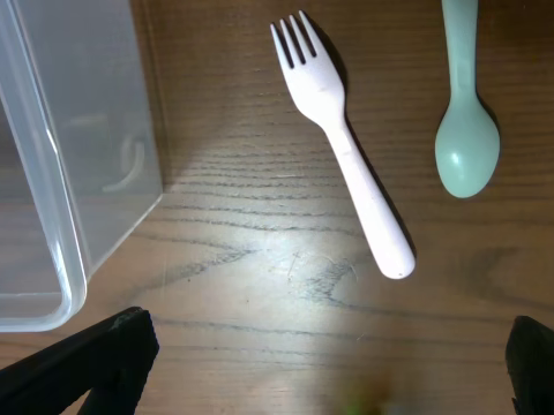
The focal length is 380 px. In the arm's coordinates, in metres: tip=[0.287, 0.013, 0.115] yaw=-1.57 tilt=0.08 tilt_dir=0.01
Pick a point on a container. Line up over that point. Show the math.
Container: at (60, 236)
Spot straight below the gripper: (327, 190)
Gap right in the picture ≈ -0.084 m
Gap up in the picture ≈ 0.015 m (measured in the arm's xy plane; from this camera angle, the point appears below the landing spot)
Picture right, in the arm's axes = (cos(yaw), sin(yaw)) = (cos(-1.57), sin(-1.57)) = (0.001, -1.000)
Picture up, in the arm's axes = (-sin(yaw), cos(yaw)) = (1.000, 0.001)
Move = gap right * picture right + gap up * picture up = -0.084 * (0.001, -1.000) + 0.015 * (1.000, 0.001) = (0.015, 0.084) m
Goal = tip + move = (0.287, 0.013) + (0.015, 0.084) = (0.302, 0.097) m
Distance to move = sqrt(0.015^2 + 0.084^2) = 0.085 m
Lined up to begin with (within 0.02 m)? 0.085 >= 0.02, so no
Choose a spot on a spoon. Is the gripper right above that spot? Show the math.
Spoon: at (469, 140)
Spot straight below the gripper: (327, 190)
Gap right in the picture ≈ 0.073 m
Gap up in the picture ≈ 0.031 m
Picture right, in the arm's axes = (cos(yaw), sin(yaw)) = (cos(-1.57), sin(-1.57)) = (0.001, -1.000)
Picture up, in the arm's axes = (-sin(yaw), cos(yaw)) = (1.000, 0.001)
Move = gap right * picture right + gap up * picture up = 0.073 * (0.001, -1.000) + 0.031 * (1.000, 0.001) = (0.031, -0.073) m
Goal = tip + move = (0.287, 0.013) + (0.031, -0.073) = (0.318, -0.060) m
Distance to move = sqrt(0.031^2 + (-0.073)^2) = 0.079 m
Lined up (within 0.02 m)? 0.079 >= 0.02, so no
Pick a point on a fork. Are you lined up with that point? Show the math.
Fork: at (309, 70)
Spot straight below the gripper: (327, 190)
Gap right in the picture ≈ -0.009 m
Gap up in the picture ≈ 0.064 m
Picture right, in the arm's axes = (cos(yaw), sin(yaw)) = (cos(-1.57), sin(-1.57)) = (0.001, -1.000)
Picture up, in the arm's axes = (-sin(yaw), cos(yaw)) = (1.000, 0.001)
Move = gap right * picture right + gap up * picture up = -0.009 * (0.001, -1.000) + 0.064 * (1.000, 0.001) = (0.064, 0.009) m
Goal = tip + move = (0.287, 0.013) + (0.064, 0.009) = (0.351, 0.022) m
Distance to move = sqrt(0.064^2 + 0.009^2) = 0.065 m
Lined up (within 0.02 m)? 0.065 >= 0.02, so no
